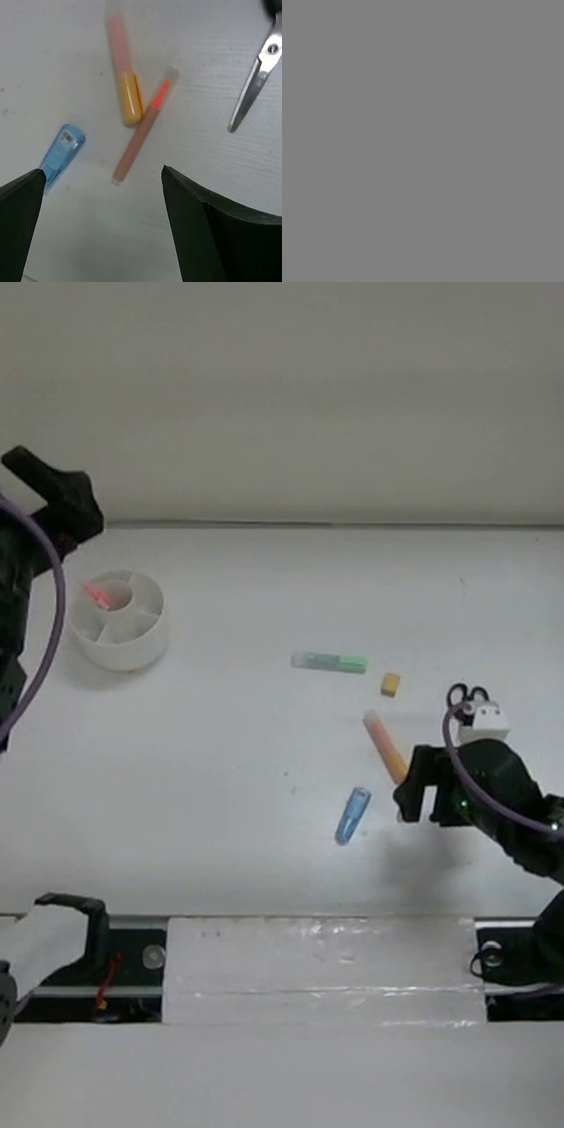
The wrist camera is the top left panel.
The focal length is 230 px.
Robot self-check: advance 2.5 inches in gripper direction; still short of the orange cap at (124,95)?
Yep.

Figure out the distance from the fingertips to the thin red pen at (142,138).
Something like 3.1 inches.

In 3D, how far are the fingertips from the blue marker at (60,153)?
3.9 inches from the fingertips.

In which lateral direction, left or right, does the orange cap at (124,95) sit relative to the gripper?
The answer is right.

